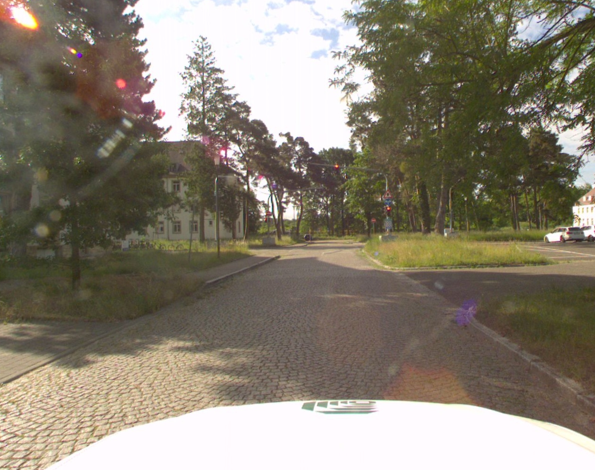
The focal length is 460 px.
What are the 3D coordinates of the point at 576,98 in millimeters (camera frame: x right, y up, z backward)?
(2950, 1412, -4549)

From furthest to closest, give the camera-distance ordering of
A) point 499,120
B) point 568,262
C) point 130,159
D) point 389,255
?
point 389,255, point 568,262, point 130,159, point 499,120

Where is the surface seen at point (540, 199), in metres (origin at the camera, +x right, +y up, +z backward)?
(5.01, 0.72, -8.92)

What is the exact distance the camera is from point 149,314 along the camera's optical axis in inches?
392

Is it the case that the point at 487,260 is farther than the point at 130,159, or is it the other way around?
the point at 487,260

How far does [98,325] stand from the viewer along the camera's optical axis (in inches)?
349

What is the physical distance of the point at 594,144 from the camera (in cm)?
803

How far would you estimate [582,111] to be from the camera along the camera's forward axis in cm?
449

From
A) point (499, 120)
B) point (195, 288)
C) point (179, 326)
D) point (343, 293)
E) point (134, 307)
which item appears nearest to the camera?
point (499, 120)

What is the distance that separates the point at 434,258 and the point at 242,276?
811 centimetres

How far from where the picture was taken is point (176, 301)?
37.1ft

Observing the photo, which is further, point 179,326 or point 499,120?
point 179,326

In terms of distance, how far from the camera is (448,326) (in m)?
7.31

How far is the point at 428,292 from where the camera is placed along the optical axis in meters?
11.5

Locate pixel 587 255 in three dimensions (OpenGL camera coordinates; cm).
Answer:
(1410, -99, -2097)

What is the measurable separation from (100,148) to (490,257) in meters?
15.0

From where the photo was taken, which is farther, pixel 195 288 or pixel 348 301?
pixel 195 288

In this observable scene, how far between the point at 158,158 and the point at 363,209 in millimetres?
55384

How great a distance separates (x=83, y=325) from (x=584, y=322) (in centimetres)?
835

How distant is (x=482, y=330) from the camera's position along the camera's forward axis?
6.65 metres

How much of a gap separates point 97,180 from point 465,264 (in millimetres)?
13667

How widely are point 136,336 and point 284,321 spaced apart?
2443 millimetres

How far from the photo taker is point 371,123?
32.6 feet
